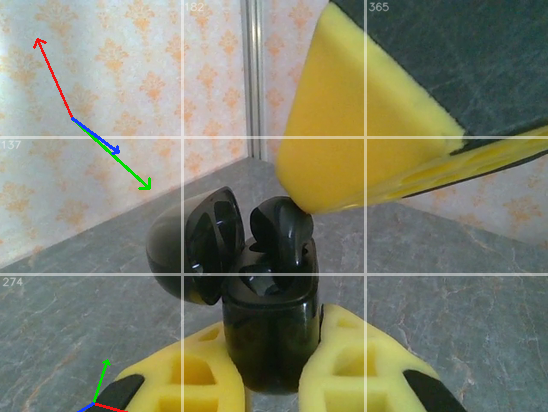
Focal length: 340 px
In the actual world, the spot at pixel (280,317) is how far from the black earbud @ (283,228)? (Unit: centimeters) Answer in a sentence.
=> Between the spot at pixel (280,317) and the black earbud @ (283,228), the distance is 2.1 centimetres.
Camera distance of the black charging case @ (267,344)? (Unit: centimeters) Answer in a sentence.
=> The scene depth at the black charging case @ (267,344) is 6.5 centimetres.
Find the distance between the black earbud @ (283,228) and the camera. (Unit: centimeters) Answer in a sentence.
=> Seen from the camera, the black earbud @ (283,228) lies at a depth of 7.7 centimetres.
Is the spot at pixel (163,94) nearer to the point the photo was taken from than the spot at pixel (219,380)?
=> No
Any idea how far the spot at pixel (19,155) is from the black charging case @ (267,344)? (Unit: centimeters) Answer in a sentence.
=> The spot at pixel (19,155) and the black charging case @ (267,344) are 61.4 centimetres apart.
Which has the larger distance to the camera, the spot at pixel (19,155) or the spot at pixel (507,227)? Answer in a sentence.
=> Between the spot at pixel (19,155) and the spot at pixel (507,227), the more distant from the lens is the spot at pixel (507,227).
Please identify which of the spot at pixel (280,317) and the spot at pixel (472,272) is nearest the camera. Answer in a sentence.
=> Of the two, the spot at pixel (280,317) and the spot at pixel (472,272), the one nearest the camera is the spot at pixel (280,317).
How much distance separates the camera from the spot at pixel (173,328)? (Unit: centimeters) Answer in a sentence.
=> From the viewpoint of this photo, the spot at pixel (173,328) is 42.8 centimetres away.
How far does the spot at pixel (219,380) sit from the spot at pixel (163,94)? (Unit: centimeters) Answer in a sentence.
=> Between the spot at pixel (163,94) and the spot at pixel (219,380), the distance is 71.3 centimetres.
